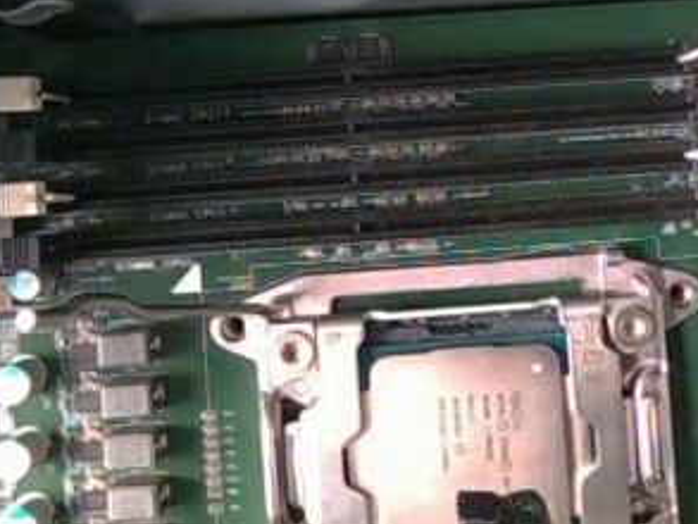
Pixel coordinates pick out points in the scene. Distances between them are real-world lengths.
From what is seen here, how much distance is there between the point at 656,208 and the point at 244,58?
9.2cm

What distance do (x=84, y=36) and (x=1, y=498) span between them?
9.8 centimetres

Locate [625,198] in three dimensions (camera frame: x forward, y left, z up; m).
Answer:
(0.192, -0.058, 0.013)

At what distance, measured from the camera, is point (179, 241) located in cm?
20.0

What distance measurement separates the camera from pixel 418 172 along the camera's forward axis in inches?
7.68

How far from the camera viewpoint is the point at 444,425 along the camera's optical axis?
0.192 meters

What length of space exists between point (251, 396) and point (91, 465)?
1.41 inches

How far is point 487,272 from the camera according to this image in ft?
0.645

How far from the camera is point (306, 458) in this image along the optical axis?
0.646 ft

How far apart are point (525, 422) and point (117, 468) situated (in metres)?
0.082

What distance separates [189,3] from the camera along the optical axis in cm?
19.4

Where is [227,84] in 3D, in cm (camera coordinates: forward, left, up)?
(19.7, 2.5, 3.7)

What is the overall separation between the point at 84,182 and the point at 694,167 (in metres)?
0.126

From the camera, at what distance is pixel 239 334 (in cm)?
20.2

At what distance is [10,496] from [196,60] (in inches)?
3.87

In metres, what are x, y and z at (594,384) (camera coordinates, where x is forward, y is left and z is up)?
(0.190, -0.050, -0.025)

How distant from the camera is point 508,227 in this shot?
7.60 inches

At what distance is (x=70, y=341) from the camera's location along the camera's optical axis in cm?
20.5
